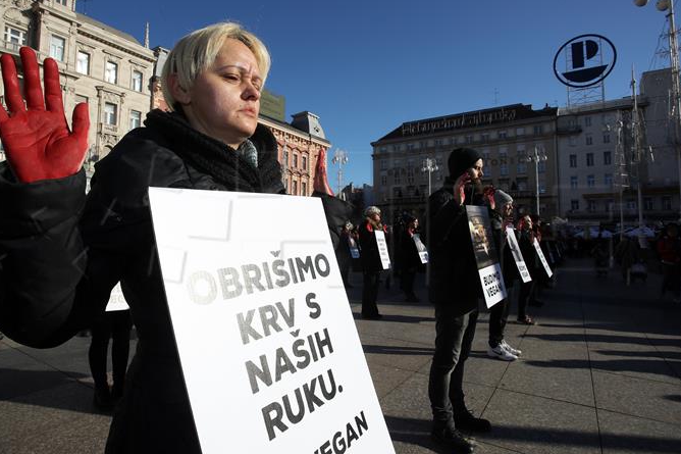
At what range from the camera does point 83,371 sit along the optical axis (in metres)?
3.94

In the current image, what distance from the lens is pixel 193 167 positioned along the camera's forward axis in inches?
41.8

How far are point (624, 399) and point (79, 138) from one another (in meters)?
4.73

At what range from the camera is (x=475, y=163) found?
2880 mm

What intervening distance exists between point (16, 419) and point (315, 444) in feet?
10.9

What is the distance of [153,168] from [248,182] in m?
0.30

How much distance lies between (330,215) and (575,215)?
61718 millimetres

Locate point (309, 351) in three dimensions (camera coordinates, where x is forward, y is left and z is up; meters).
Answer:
(1.09, 0.09, -0.36)

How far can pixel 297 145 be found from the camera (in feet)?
150

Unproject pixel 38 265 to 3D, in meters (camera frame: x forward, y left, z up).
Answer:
(0.74, 0.63, -0.08)

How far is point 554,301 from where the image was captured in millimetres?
9311

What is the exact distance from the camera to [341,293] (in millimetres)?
1279

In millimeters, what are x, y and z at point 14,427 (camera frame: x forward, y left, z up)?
(2760, 2518, -1548)

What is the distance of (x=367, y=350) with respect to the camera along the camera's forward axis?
197 inches

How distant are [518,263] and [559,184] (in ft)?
191

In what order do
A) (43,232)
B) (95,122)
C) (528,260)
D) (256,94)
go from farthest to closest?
(95,122)
(528,260)
(256,94)
(43,232)

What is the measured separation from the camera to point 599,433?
3.02m

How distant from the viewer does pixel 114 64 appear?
2840cm

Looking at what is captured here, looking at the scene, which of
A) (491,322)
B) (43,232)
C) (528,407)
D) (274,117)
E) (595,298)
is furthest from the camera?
(274,117)

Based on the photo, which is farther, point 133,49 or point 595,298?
point 133,49

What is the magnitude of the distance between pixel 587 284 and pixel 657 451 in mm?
11777

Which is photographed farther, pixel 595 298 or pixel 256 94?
pixel 595 298

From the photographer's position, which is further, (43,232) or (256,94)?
(256,94)
